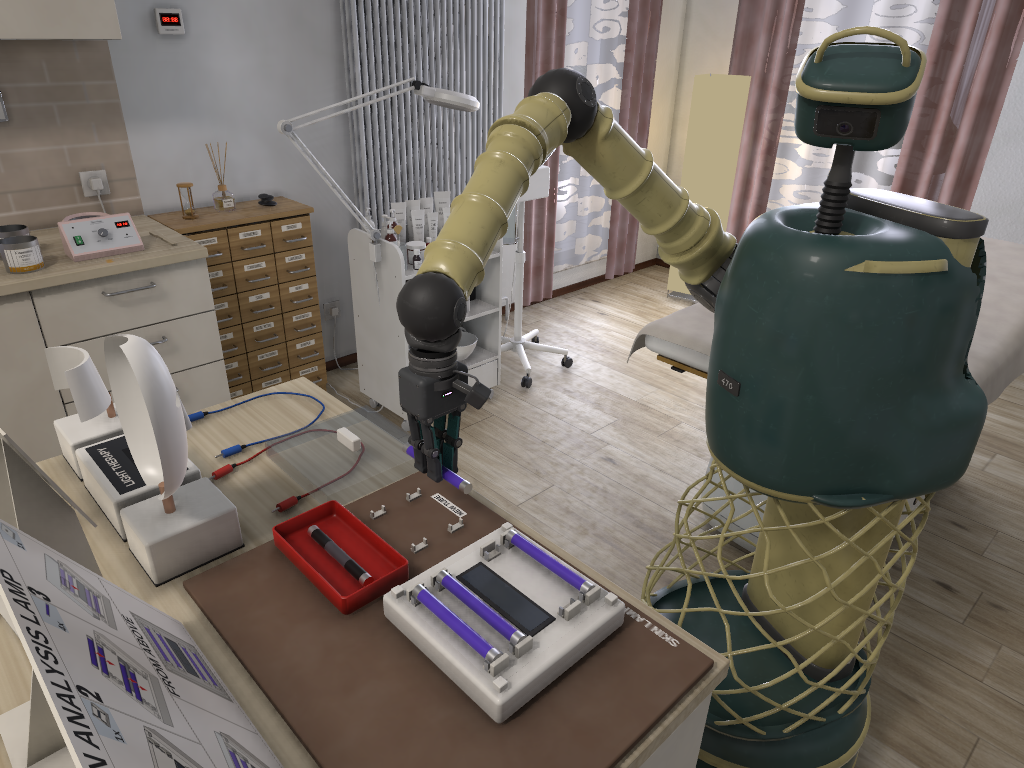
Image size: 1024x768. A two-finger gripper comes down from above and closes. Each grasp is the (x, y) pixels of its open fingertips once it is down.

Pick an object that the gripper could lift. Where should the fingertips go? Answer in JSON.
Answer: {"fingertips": [[333, 441], [367, 460]]}

